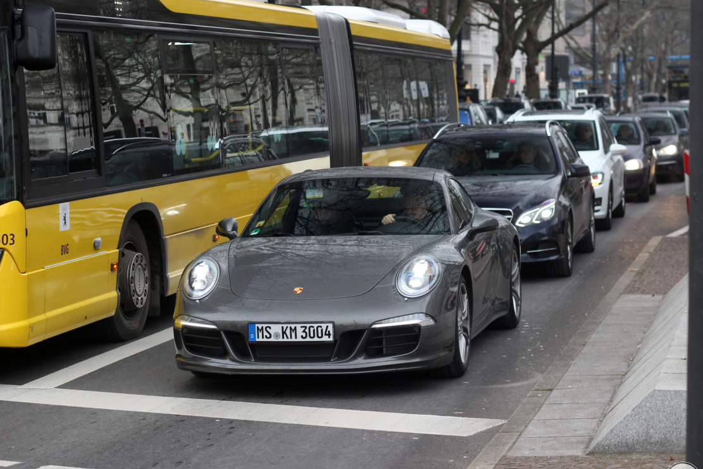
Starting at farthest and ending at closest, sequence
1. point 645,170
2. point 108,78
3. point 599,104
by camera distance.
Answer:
point 599,104
point 645,170
point 108,78

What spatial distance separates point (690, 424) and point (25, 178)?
5.26 metres

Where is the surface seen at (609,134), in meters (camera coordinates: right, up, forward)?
(4.07, 1.58, 18.02)

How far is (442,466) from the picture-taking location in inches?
216

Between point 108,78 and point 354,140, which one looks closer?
point 108,78

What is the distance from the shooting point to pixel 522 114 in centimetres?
1843

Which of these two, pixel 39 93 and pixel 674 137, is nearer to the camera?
pixel 39 93

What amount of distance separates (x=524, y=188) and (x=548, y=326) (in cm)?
289

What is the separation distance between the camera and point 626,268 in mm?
12829

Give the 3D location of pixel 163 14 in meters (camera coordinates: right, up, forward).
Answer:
(-1.64, 1.91, 9.95)

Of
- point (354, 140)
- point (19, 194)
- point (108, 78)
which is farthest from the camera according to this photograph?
point (354, 140)

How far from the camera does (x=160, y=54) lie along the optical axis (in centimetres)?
980

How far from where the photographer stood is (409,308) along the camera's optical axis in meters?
6.86

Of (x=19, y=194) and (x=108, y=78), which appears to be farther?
(x=108, y=78)

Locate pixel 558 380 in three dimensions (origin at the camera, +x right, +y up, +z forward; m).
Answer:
(1.33, -0.94, 7.29)

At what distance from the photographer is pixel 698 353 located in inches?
133

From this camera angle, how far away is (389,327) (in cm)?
679

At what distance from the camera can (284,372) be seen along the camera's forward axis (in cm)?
680

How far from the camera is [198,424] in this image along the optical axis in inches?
252

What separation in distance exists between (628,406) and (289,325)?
2124 millimetres

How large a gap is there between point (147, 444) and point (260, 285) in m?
1.43

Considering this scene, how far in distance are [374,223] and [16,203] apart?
7.91ft

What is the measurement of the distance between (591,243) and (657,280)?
3.05 meters
